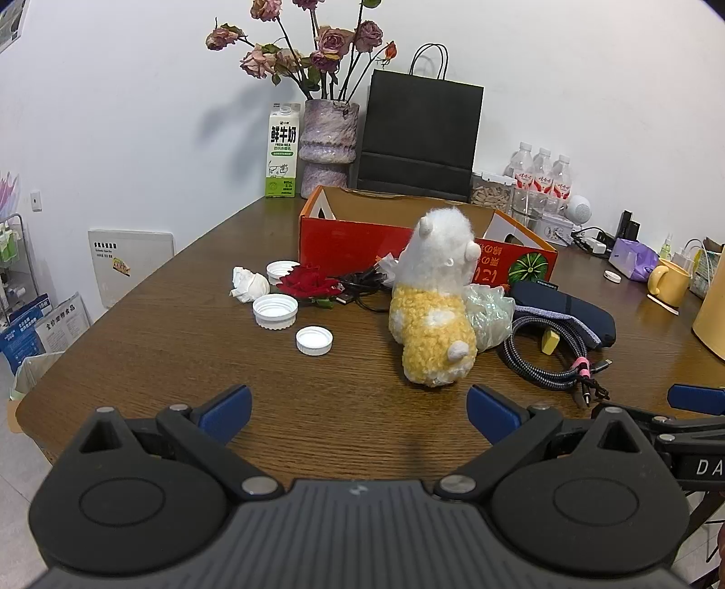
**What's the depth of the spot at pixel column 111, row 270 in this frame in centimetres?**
101.5 cm

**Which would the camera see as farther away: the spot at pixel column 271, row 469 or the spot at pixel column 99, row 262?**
The spot at pixel column 99, row 262

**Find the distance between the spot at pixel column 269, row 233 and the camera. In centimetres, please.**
53.6 cm

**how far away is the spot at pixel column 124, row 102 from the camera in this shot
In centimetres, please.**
73.7 cm

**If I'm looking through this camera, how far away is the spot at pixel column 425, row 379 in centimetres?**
23.4 cm

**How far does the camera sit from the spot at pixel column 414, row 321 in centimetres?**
24.9 cm

